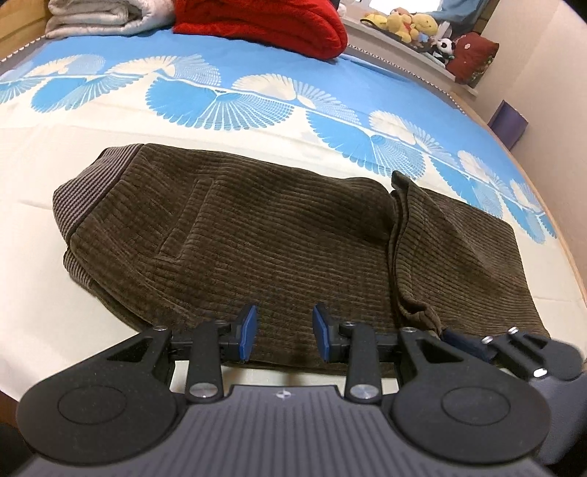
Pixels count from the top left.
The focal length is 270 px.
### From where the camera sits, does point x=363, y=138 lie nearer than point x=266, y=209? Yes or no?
No.

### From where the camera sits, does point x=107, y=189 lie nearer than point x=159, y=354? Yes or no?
No.

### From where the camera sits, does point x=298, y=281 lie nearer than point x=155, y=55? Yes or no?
Yes.

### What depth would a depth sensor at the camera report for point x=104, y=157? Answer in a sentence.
The range from the camera to point x=104, y=157 is 220 mm.

